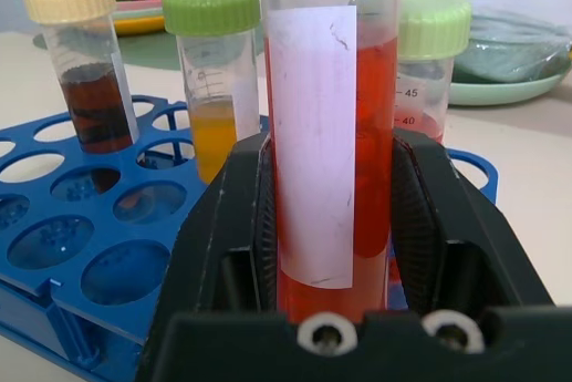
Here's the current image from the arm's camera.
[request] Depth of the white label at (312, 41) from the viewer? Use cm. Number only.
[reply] 7.7
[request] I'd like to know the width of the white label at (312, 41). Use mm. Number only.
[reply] 16
